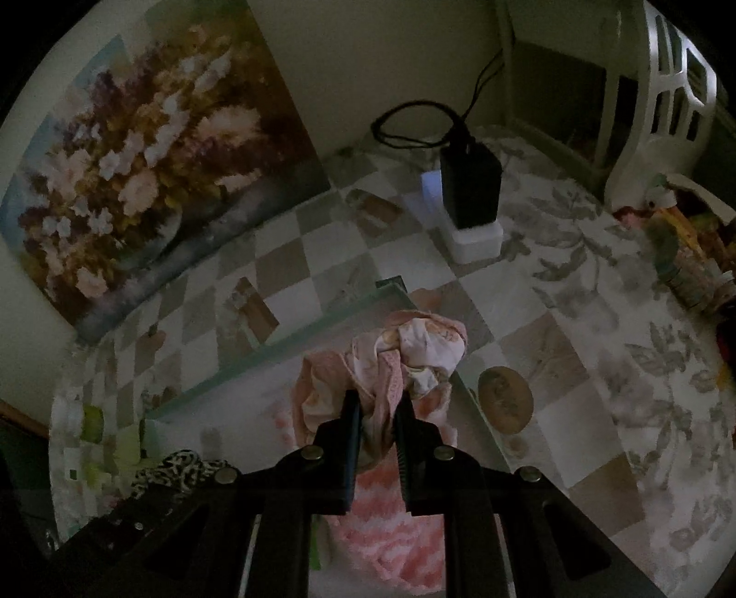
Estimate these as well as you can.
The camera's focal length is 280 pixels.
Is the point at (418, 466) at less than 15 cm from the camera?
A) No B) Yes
B
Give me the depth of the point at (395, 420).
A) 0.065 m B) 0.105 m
B
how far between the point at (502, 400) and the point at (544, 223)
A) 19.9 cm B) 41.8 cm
A
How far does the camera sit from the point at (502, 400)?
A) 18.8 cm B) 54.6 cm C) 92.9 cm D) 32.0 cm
A
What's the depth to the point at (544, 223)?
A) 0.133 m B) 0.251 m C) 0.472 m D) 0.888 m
B
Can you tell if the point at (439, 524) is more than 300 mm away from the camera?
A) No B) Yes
A
